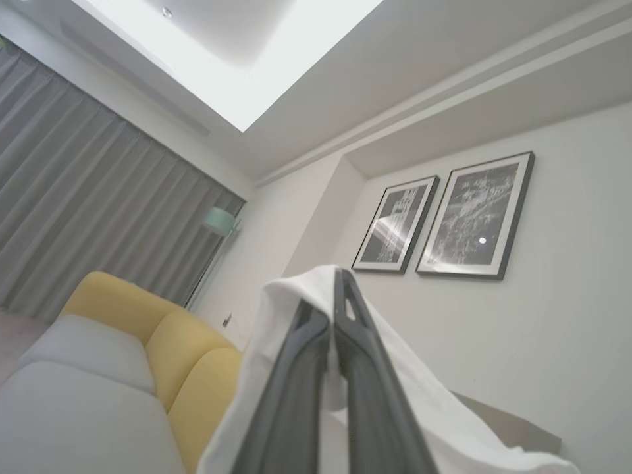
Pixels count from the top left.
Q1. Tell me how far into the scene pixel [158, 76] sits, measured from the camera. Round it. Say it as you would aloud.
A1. three hundred eight centimetres

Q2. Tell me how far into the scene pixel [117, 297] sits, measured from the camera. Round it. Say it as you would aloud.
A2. two hundred fifty-one centimetres

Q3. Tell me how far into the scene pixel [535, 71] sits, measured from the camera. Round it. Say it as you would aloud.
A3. one hundred thirty-one centimetres

